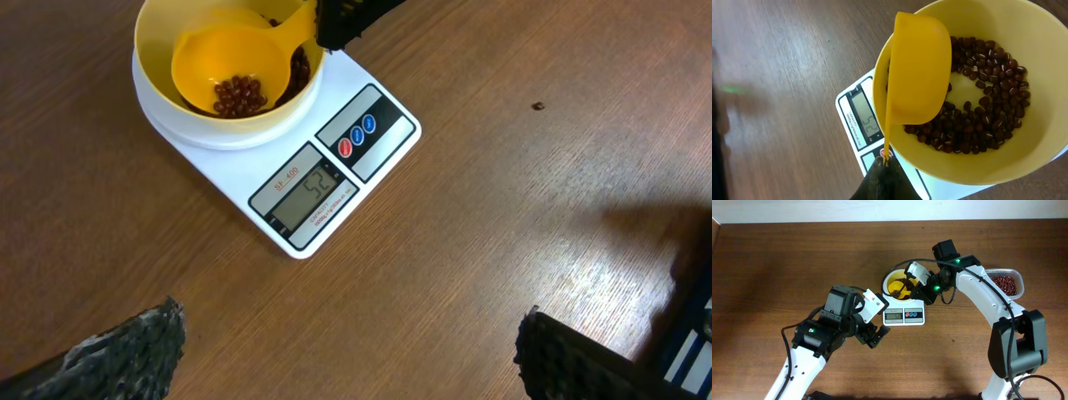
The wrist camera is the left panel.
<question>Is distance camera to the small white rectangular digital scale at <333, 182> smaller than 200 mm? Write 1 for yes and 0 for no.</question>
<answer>0</answer>
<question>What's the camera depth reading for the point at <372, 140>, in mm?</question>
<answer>about 294 mm</answer>
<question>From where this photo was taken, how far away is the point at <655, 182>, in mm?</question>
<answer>about 333 mm</answer>
